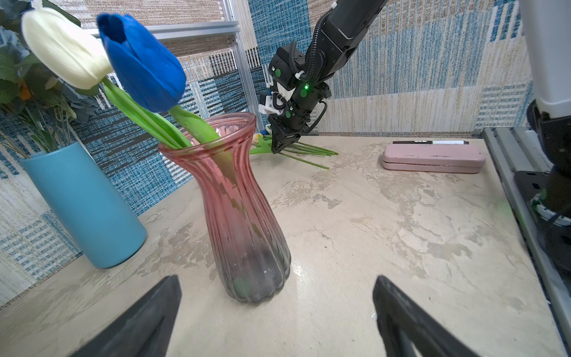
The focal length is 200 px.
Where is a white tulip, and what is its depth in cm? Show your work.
Position in the image: (62, 45)
Endpoints: (49, 68), (79, 26)
Apparent size = sqrt((79 - 49)^2 + (68 - 26)^2) = 52 px
Physical size: about 3.2 cm
Depth = focal length * physical size / apparent size = 200 * 3.2 / 52 = 12.3 cm
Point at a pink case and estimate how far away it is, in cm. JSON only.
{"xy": [435, 158], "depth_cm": 40.0}
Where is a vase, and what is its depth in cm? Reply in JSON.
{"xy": [252, 257], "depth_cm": 23.7}
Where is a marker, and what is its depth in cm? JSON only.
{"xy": [419, 142], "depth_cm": 46.8}
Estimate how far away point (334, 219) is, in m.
0.363
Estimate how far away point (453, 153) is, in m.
0.397
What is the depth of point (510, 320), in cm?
19.9
